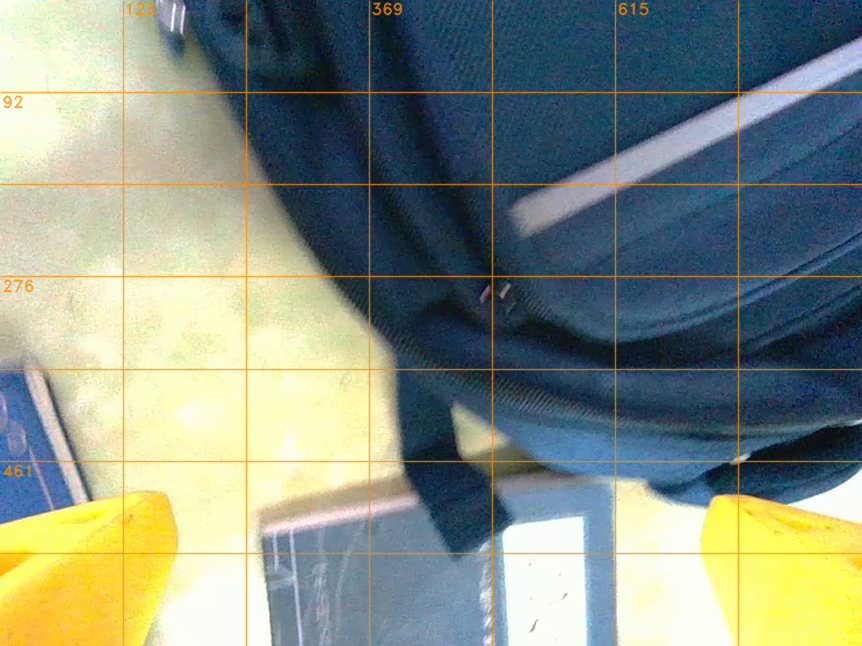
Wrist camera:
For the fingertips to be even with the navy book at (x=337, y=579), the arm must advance 4.8 cm.
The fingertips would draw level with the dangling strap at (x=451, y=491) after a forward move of 6.6 cm.
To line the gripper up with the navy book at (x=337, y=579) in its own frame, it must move 9.7 cm down.
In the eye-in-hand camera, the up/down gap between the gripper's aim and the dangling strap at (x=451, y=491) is 7.2 cm down.
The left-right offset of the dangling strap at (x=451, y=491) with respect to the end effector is 0.5 cm to the right.
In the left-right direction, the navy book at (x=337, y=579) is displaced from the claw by 3.5 cm to the left.
